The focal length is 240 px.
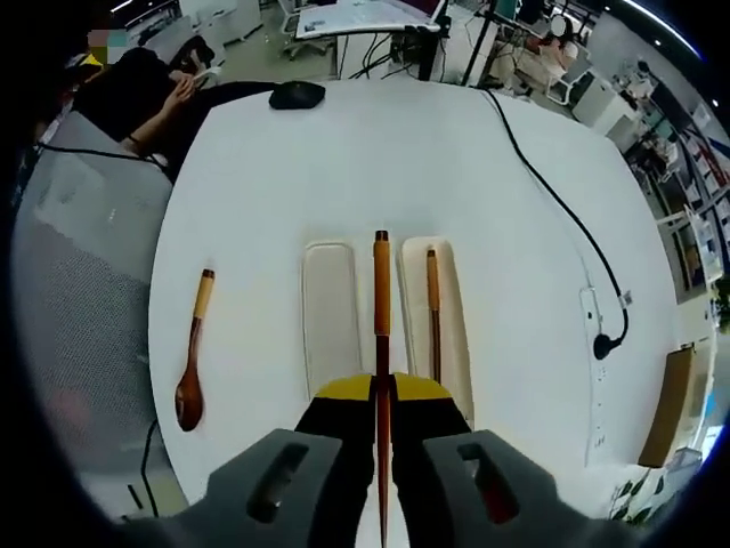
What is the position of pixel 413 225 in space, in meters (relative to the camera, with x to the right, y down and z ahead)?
(0.040, -0.046, 0.257)

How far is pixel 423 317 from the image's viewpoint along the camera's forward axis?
217mm

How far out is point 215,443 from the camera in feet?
0.531

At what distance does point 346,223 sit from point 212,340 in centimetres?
19.3

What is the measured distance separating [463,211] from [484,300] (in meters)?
0.107

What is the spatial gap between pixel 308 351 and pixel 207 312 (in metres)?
0.123

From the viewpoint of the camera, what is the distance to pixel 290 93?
29.9cm

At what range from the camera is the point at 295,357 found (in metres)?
0.205

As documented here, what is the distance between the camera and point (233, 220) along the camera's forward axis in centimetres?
24.6

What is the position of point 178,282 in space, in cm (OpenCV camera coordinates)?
(-23.7, 1.8, 21.6)

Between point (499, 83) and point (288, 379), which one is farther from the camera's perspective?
point (499, 83)

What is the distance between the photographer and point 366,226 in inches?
9.95

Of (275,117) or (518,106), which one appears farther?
(518,106)

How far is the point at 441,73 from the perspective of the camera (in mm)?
1410

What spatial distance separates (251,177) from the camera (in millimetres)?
268

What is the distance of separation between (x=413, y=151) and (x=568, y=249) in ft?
0.861

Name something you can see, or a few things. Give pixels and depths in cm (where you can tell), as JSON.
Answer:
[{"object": "matching dark chopstick", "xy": [432, 311], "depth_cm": 21.7}, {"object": "dark mouse", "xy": [297, 95], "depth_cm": 30.1}, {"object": "black power cable", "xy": [597, 249]}, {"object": "long slender wooden chopstick", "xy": [381, 308], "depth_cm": 12.8}, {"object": "empty cream-white oblong tray", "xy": [332, 316], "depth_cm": 22.0}, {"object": "light handle", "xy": [203, 296], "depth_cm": 20.9}]

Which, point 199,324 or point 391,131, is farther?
point 391,131
